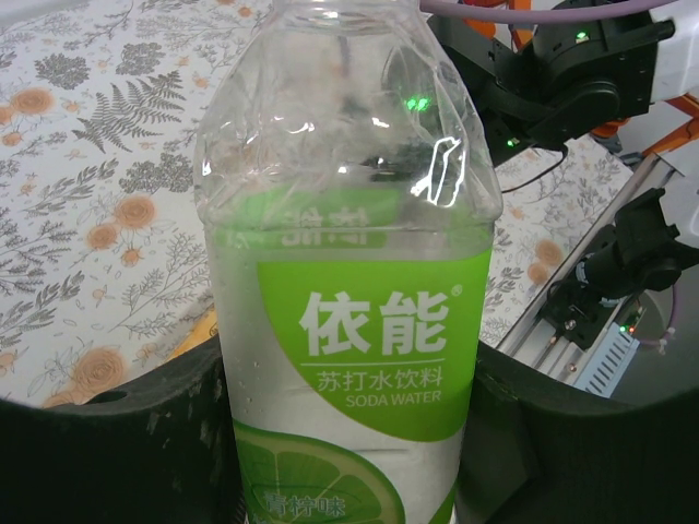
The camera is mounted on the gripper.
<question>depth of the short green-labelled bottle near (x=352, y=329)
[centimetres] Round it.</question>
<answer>7 centimetres</answer>
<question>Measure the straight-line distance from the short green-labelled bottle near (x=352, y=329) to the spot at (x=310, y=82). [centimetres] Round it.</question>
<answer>4 centimetres</answer>
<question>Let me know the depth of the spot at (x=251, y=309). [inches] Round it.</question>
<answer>3 inches</answer>
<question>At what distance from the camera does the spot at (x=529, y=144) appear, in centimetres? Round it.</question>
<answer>32 centimetres</answer>
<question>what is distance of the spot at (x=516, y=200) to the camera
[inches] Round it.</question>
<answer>23 inches</answer>
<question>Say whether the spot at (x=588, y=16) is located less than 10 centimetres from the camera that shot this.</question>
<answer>no</answer>
